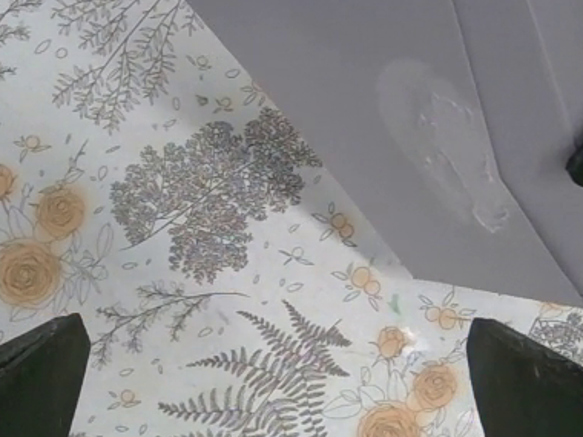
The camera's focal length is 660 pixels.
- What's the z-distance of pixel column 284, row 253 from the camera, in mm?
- About 400 millimetres.
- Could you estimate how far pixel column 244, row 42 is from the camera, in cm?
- Estimated at 22.6 centimetres.
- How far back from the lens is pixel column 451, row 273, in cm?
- Depth: 31.3 centimetres.
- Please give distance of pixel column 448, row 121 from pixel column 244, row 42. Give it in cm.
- 7.3 centimetres or so.
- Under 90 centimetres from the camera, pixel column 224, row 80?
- Yes
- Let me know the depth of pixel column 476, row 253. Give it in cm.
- The depth is 28.8 centimetres.
